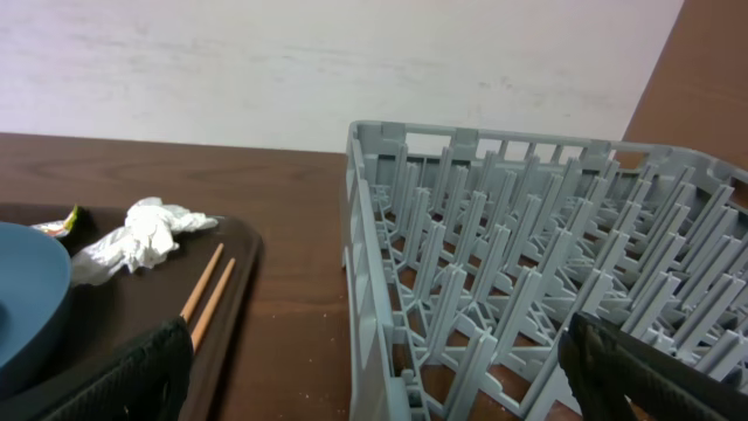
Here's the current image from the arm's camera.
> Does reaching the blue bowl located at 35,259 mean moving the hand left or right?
left
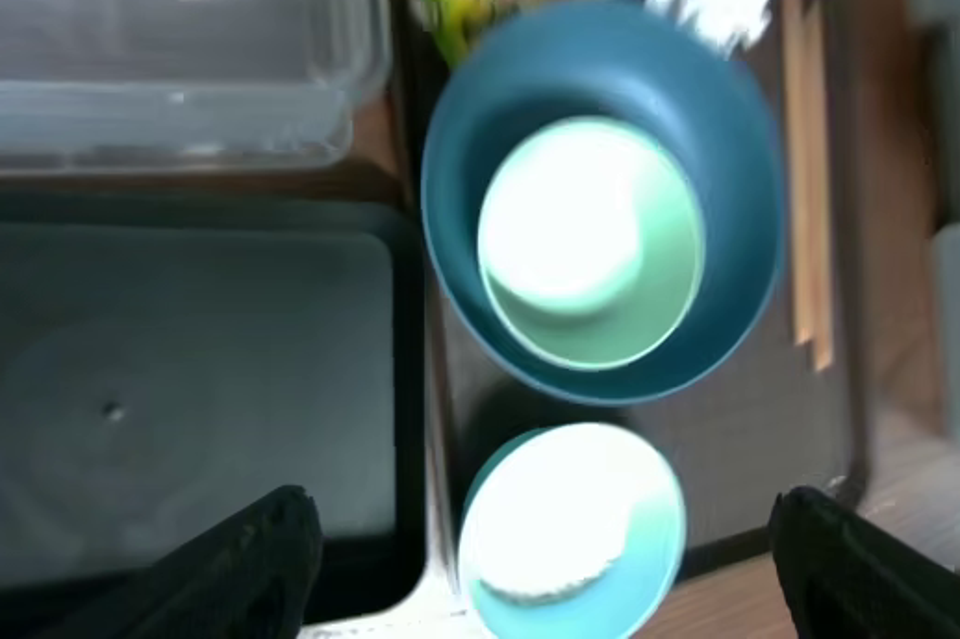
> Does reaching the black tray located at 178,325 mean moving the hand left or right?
left
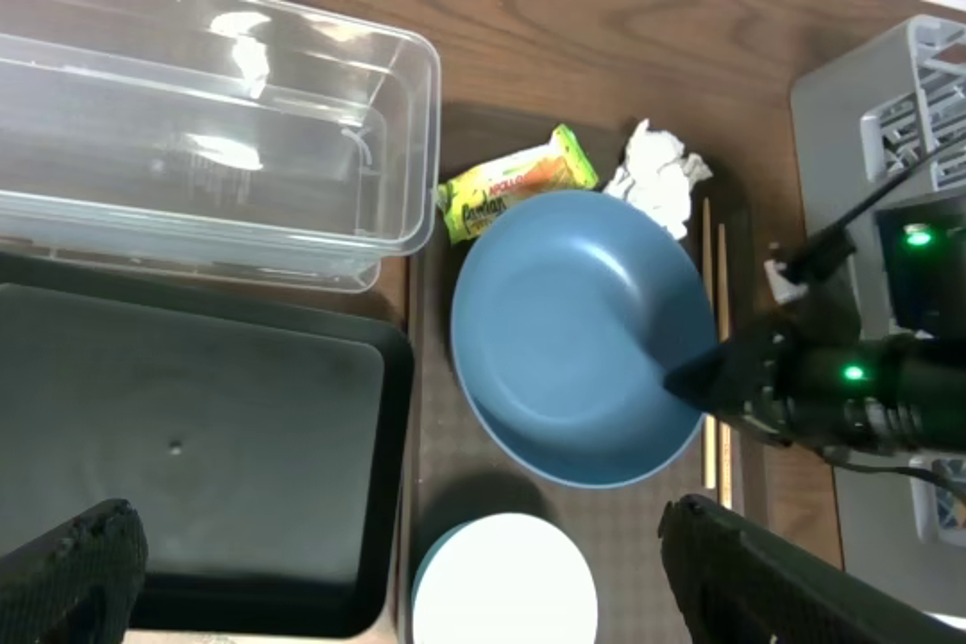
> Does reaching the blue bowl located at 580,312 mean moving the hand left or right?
right
